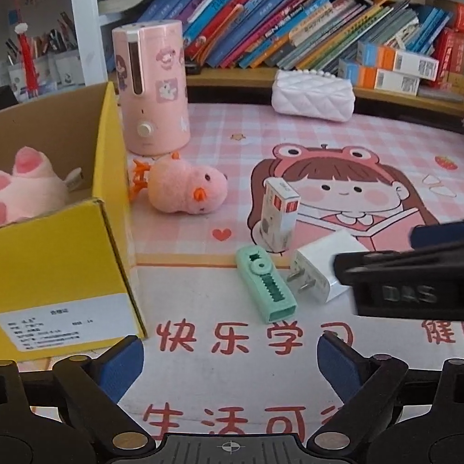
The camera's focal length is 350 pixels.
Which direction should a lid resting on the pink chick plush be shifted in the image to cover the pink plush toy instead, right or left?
left
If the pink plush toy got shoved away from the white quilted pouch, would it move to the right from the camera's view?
no
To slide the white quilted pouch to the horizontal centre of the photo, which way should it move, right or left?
left
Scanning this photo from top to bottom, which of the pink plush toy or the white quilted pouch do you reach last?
the pink plush toy
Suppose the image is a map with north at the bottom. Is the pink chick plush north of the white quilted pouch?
yes
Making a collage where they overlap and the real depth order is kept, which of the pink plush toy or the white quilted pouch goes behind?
the white quilted pouch
